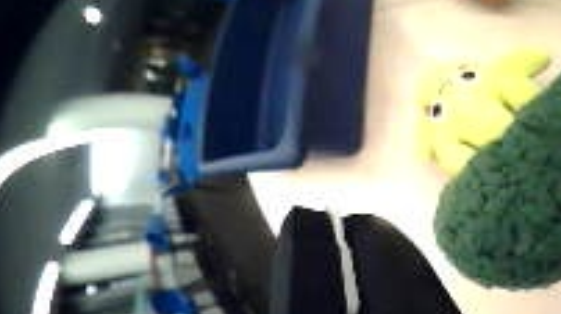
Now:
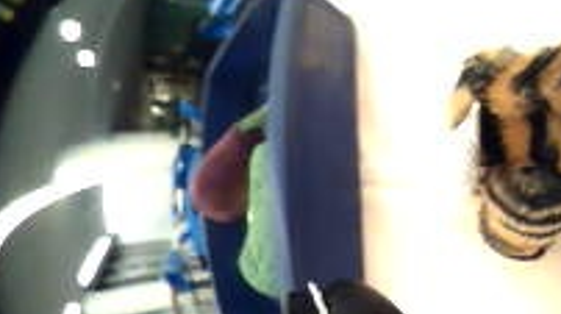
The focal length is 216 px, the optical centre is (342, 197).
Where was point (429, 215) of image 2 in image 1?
[430, 10]
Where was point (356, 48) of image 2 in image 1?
out of view
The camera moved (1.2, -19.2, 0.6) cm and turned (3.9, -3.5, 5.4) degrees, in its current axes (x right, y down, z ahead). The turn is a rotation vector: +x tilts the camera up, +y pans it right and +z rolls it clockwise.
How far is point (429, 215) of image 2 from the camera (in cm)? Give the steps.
Match in image 1: (430, 10)
Lens distortion: too large to triangulate
Depth ≈ 15.8 cm
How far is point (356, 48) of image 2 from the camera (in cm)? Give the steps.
Match in image 1: out of view, so can't triangulate
Depth ≈ 19.8 cm
